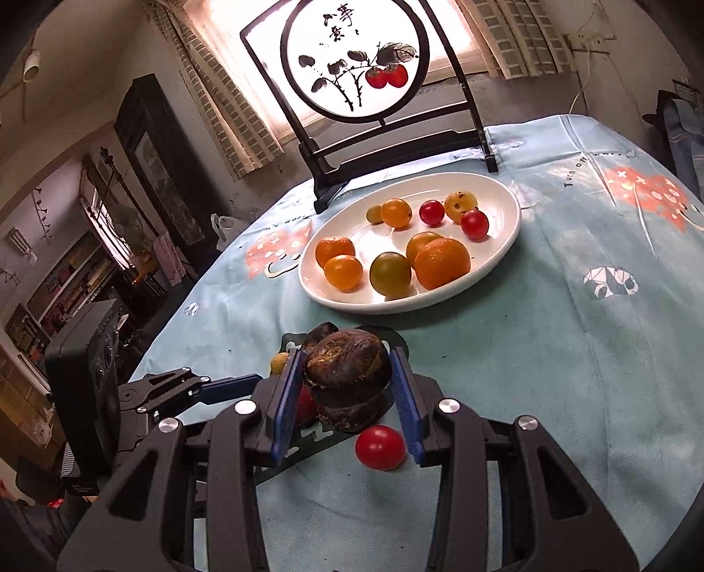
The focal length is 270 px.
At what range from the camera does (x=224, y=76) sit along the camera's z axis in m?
0.879

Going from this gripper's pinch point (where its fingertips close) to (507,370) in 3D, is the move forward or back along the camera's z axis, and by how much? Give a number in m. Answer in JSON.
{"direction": "forward", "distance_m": 0.019}

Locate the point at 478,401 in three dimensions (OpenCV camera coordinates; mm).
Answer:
(81, 72, 144)

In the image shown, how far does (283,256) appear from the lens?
0.437m

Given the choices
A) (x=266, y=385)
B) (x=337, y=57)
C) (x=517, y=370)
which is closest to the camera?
(x=266, y=385)

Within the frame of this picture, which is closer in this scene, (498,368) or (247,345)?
(498,368)

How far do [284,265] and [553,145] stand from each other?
500 millimetres

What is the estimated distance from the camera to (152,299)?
2.828 metres

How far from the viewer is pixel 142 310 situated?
2.867 m

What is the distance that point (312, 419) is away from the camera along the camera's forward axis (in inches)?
7.32

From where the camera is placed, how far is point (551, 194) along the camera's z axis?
23.5cm

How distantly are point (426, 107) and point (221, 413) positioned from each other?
1.141 meters

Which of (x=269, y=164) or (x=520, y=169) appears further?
(x=269, y=164)

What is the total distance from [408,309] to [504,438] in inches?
5.63

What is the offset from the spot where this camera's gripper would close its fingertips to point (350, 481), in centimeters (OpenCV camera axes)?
(0.0, 8.9, 1.4)

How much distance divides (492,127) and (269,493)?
71.2cm

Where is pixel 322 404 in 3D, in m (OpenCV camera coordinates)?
(-0.012, 0.055, 0.119)

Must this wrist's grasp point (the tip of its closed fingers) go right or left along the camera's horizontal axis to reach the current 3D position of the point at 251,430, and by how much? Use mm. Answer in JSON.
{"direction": "left", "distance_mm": 31}

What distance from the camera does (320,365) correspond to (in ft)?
0.380

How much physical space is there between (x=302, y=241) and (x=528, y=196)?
354 mm

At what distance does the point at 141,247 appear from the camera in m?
2.032

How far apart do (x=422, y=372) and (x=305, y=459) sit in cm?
10.8

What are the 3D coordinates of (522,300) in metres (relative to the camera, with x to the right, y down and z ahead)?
(0.135, 0.011, 0.179)

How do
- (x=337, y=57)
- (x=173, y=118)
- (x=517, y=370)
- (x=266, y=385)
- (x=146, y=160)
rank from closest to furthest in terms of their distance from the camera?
(x=266, y=385), (x=517, y=370), (x=337, y=57), (x=173, y=118), (x=146, y=160)

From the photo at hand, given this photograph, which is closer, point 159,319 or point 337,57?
point 337,57

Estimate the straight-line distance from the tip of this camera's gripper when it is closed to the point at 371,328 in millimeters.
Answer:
107

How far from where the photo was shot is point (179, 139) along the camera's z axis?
1.265 meters
